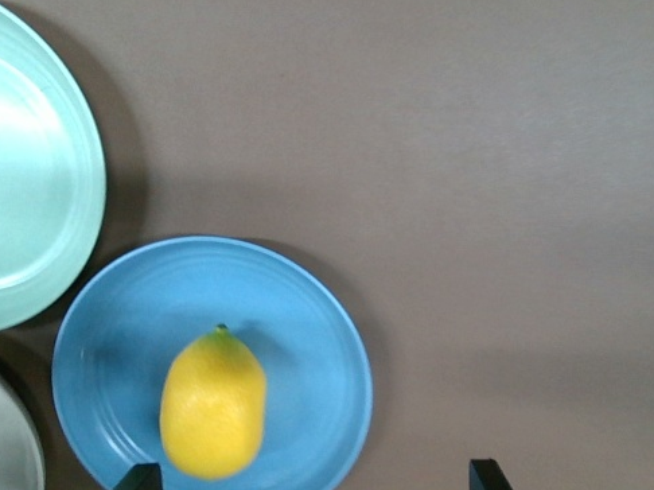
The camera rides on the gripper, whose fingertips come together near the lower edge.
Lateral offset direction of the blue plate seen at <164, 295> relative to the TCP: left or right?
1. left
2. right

1. left

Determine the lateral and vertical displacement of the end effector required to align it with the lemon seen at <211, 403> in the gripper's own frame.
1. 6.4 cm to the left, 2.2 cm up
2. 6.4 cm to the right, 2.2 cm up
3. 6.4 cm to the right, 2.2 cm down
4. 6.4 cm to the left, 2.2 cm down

4. 6.4 cm to the left, 2.2 cm down

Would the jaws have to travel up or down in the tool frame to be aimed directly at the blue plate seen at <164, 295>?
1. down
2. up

2. up

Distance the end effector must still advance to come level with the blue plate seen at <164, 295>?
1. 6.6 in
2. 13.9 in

1. 6.6 in

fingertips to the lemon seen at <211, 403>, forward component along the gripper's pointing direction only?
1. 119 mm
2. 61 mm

1. 119 mm

